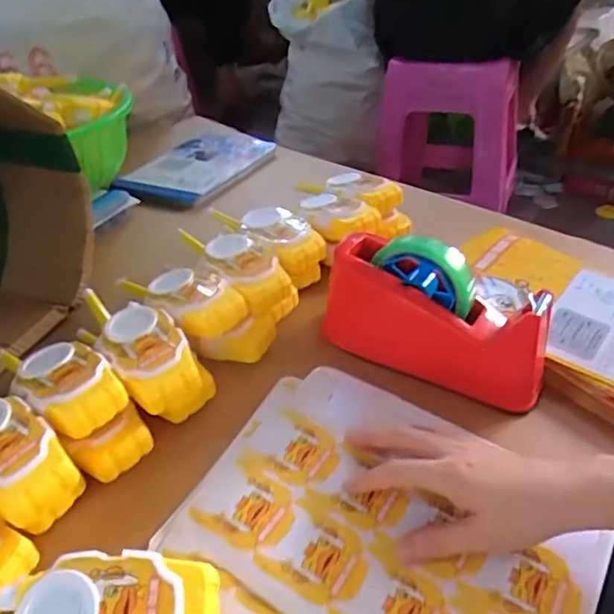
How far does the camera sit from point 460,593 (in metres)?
0.364

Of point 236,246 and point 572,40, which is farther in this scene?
point 572,40

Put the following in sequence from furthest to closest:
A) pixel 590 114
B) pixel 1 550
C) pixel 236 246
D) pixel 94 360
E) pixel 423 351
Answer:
pixel 590 114, pixel 236 246, pixel 423 351, pixel 94 360, pixel 1 550

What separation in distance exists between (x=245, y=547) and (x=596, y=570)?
0.237 m

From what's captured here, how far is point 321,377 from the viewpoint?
51.3cm

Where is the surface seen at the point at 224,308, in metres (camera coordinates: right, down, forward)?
(-0.073, 0.001, 0.491)

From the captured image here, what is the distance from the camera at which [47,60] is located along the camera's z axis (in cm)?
100.6

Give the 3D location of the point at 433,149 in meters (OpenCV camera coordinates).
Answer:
(0.368, -0.460, 1.602)

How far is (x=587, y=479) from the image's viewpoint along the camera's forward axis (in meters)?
0.360

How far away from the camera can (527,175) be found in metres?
1.657

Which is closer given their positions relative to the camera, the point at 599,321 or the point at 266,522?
the point at 266,522

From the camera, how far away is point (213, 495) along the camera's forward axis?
41.8cm

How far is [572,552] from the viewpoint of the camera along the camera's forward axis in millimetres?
398

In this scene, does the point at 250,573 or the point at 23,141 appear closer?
the point at 250,573

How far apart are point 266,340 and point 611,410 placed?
0.305m

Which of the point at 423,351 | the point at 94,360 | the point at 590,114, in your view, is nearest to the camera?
the point at 94,360

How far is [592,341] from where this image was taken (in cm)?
51.1

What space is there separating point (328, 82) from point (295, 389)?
1290 mm

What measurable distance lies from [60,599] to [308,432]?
0.215m

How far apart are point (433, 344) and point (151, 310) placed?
0.830 ft

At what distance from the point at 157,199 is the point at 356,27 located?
953 mm

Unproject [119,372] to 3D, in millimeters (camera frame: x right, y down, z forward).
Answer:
(-150, 52, 445)

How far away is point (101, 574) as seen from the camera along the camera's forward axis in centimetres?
31.1
